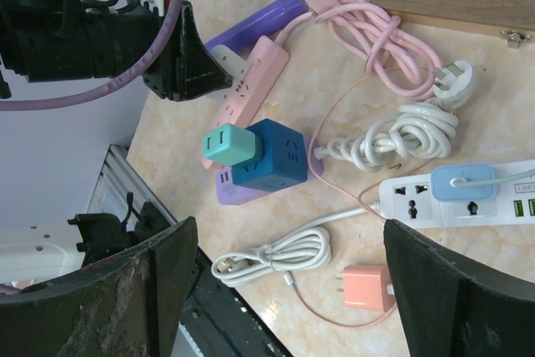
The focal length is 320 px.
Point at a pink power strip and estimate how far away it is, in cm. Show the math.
Location: (269, 57)
Edges: (240, 84), (265, 99)
Span in pixels = √((265 - 240)² + (99 - 84)²) = 29 px
Real span ≈ 3.9 cm
Distance from the camera = focal length × real span / span in pixels = 320 × 3.9 / 29 = 43.0 cm
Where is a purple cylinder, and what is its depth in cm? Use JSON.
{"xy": [269, 20], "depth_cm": 42.2}
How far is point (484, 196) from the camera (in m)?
0.225
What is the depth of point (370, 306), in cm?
31.6
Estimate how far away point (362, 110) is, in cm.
36.4
